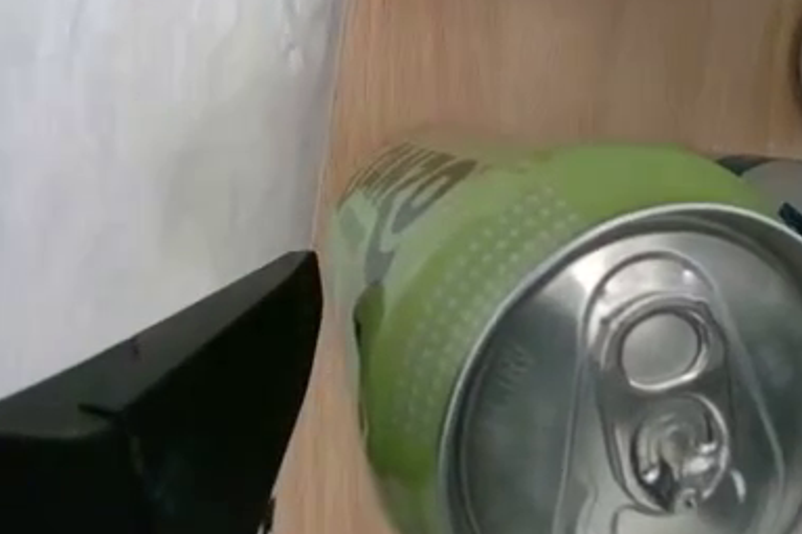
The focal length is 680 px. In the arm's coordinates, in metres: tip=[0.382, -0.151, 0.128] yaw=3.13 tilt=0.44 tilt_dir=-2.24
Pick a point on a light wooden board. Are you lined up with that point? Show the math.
Light wooden board: pixel (518, 30)
Spot straight below the gripper: (556, 290)
Error right in the image ≈ 0.021 m (measured in the arm's xy plane; from this camera angle, the point appears left of the landing spot)
Error up in the image ≈ 0.059 m
Image right, in the arm's axes = (cos(yaw), sin(yaw)) = (cos(3.13), sin(3.13)) = (-1.000, 0.012)
Image up, in the arm's axes = (-sin(yaw), cos(yaw)) = (-0.012, -1.000)
Move = error right × image right + error up × image up = 0.021 × (-1.000, 0.012) + 0.059 × (-0.012, -1.000) = (-0.022, -0.059) m
Goal = tip + move = (0.382, -0.151) + (-0.022, -0.059) = (0.360, -0.210) m
Distance to move = √((-0.022)² + (-0.059)²) = 0.063 m
Lined up (within 0.02 m)? 0.063 ≥ 0.02, so no
